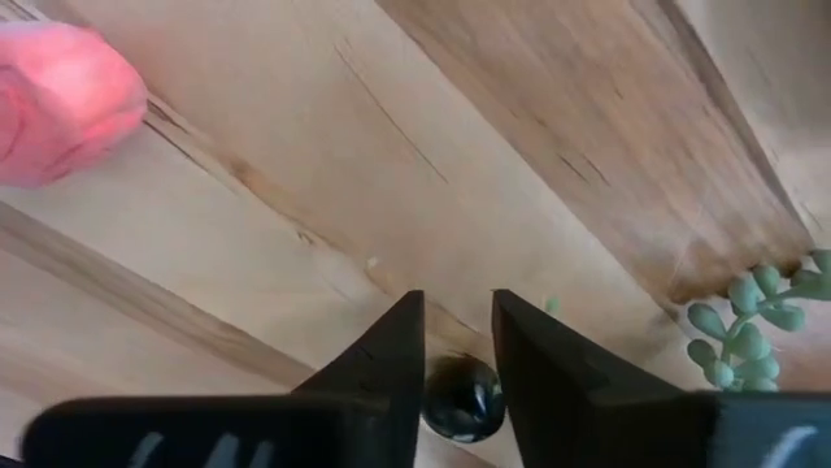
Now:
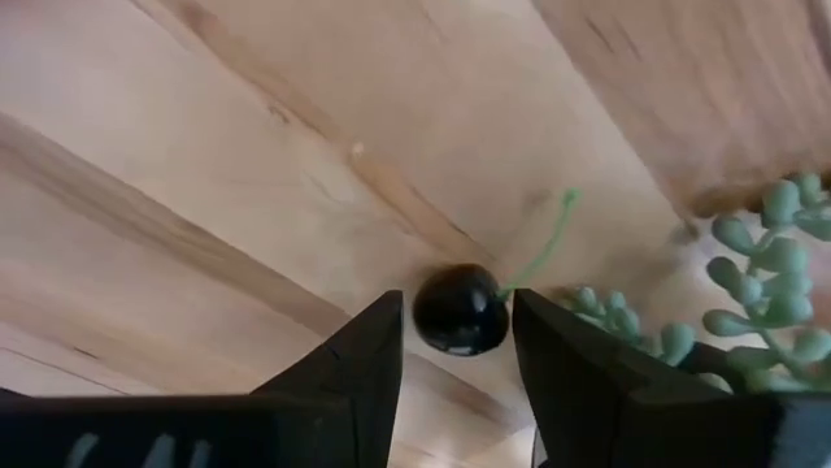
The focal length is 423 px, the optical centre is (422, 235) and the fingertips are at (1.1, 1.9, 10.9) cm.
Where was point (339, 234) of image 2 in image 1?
[355, 329]
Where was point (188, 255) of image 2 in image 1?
[224, 351]
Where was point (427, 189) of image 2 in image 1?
[433, 291]
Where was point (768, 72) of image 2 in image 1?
[719, 187]
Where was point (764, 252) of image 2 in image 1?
[734, 339]
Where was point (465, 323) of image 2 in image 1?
[470, 407]
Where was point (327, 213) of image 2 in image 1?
[345, 313]
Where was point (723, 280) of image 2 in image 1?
[701, 360]
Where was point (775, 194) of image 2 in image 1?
[740, 284]
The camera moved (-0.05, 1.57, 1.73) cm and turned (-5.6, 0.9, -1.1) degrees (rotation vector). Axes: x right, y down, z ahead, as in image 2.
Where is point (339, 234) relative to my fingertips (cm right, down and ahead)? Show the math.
Match in image 1: (355, 329)
Lens distortion: small
Without the rotation = (355, 329) rotated by (5.6, -0.9, 1.1) degrees = (348, 285)
Shift in y = 285 - 234 = 51 px
Pixels from centre = 285 - 235 = 50 px
Depth = (focal length * move down - pixels from centre * move ahead) / shift = (423 * 1.57 - 50 * 1.73) / 51 = (664.11 - 86.5) / 51 = 577.61 / 51 = 11.3 cm
Right of the camera = (x - centre x) * depth / focal length = (339 - 422) * 11.3 / 423 = -2.2 cm
Down from the camera = (y - centre y) * depth / focal length = (234 - 235) * 11.3 / 423 = 0.0 cm
Offset = (right, down, depth) - fingertips = (-2.2, 0.0, 11.3) - (1.1, 1.9, 10.9) = (-3.3, -1.9, 0.4) cm
If I closed now, would that point be between the fingertips? maybe
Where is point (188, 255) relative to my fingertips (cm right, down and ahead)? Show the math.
Match in image 1: (224, 351)
Lens distortion: small
Without the rotation = (224, 351) rotated by (5.6, -0.9, 1.1) degrees = (218, 304)
Shift in y = 304 - 255 = 49 px
Pixels from centre = 304 - 235 = 69 px
Depth = (focal length * move down - pixels from centre * move ahead) / shift = (423 * 1.57 - 69 * 1.73) / 49 = (664.11 - 119.37) / 49 = 544.74 / 49 = 11.1 cm
Right of the camera = (x - centre x) * depth / focal length = (188 - 422) * 11.1 / 423 = -6.1 cm
Down from the camera = (y - centre y) * depth / focal length = (255 - 235) * 11.1 / 423 = 0.5 cm
Offset = (right, down, depth) - fingertips = (-6.1, 0.5, 11.1) - (1.1, 1.9, 10.9) = (-7.2, -1.4, 0.2) cm
If I closed now, would that point be between the fingertips? no
